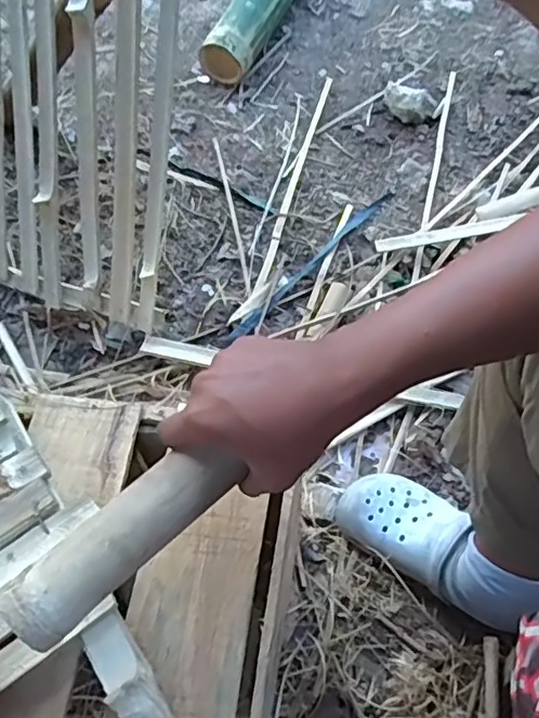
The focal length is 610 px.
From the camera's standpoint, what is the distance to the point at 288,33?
1.250m

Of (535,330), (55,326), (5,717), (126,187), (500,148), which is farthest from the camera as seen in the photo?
(500,148)

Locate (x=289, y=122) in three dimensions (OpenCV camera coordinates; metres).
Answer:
(0.037, -0.426, 1.135)

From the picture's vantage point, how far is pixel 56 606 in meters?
0.352

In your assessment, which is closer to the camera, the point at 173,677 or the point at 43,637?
the point at 43,637

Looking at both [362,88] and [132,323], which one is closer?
[132,323]

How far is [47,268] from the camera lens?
3.117 feet

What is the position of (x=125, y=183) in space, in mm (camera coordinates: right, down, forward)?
(-199, -240, 860)

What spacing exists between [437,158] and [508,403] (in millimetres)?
698

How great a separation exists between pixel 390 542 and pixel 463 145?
0.719 meters

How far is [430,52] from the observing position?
1164 millimetres

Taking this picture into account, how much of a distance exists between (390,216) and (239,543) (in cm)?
72.0

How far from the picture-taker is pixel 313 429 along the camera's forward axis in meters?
0.367

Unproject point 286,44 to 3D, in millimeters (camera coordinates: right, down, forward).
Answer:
(34, -611, 1231)

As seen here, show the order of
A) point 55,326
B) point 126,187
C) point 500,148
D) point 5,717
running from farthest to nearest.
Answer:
1. point 500,148
2. point 55,326
3. point 126,187
4. point 5,717

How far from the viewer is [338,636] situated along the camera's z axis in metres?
0.729

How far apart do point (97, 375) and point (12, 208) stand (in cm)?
29.5

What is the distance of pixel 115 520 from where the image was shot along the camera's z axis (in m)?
0.372

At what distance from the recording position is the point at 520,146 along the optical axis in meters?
1.080

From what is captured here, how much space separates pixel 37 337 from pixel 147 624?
0.622m

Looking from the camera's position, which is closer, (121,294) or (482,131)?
(121,294)

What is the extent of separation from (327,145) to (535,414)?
807mm

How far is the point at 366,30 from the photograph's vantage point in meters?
1.225
